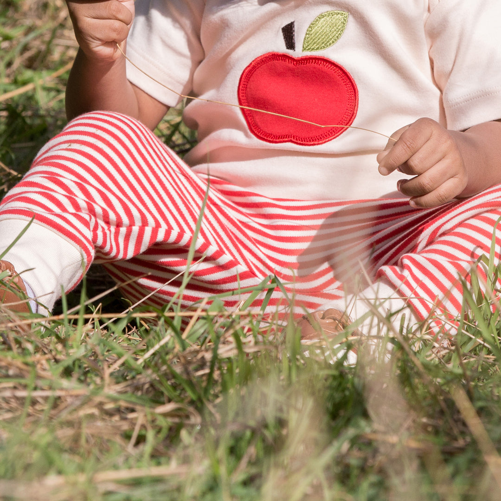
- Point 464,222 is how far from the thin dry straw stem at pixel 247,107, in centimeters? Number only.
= 17.2
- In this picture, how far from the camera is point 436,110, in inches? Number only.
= 28.0
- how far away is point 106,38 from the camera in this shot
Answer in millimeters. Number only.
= 654
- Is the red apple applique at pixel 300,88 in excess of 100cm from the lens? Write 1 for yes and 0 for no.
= 0
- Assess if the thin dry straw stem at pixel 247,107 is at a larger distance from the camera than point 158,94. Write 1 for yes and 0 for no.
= 0
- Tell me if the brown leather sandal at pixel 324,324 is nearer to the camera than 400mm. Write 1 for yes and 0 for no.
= 0
